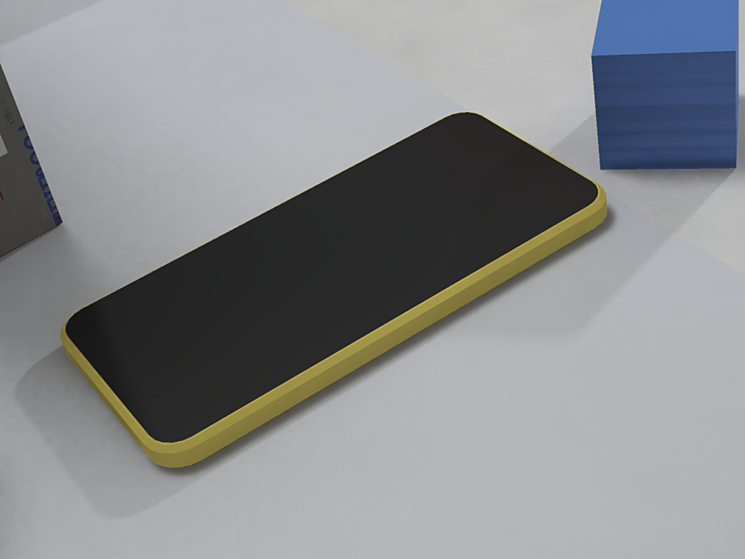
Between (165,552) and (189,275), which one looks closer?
(165,552)

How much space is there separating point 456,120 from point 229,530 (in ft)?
0.514

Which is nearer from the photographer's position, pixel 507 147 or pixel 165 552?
pixel 165 552

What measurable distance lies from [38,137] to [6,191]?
0.065 meters

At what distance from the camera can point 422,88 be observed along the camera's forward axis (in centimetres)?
44.3

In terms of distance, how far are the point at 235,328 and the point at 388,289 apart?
4.1 cm

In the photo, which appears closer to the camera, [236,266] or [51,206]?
[236,266]

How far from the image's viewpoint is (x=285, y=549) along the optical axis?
302mm

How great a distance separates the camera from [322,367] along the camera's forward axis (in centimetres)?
33.6

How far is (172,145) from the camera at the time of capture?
1.452 feet

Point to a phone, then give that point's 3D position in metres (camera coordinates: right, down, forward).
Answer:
[324, 284], at (-0.013, 0.001, 0.359)

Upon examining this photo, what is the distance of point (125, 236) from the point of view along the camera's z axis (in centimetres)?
40.7

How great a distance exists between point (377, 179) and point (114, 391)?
0.335 feet

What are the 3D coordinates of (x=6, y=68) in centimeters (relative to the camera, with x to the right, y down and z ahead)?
(-13.6, -7.9, 50.5)

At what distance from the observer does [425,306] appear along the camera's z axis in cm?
34.7

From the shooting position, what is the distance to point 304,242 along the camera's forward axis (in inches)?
14.77

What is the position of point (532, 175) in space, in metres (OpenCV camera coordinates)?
(0.045, -0.029, 0.381)

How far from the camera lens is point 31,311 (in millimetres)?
386
